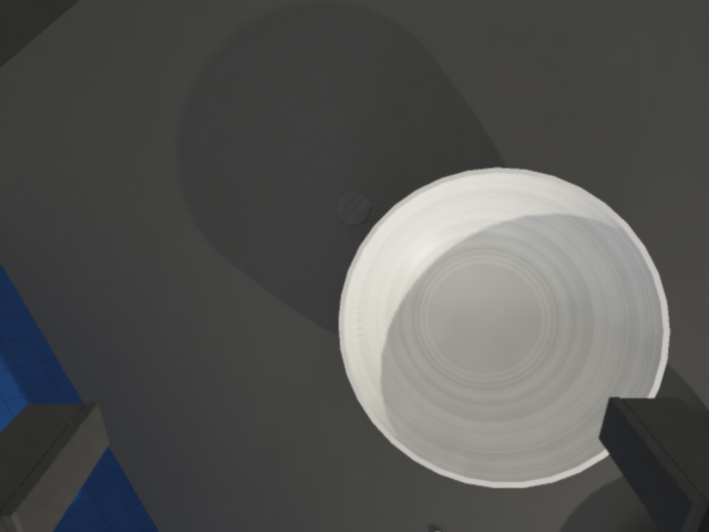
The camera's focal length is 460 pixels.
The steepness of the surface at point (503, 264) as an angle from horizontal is 8 deg.
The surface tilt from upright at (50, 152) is 90 deg.
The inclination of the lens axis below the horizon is 81 deg.
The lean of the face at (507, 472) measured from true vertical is 14 deg.
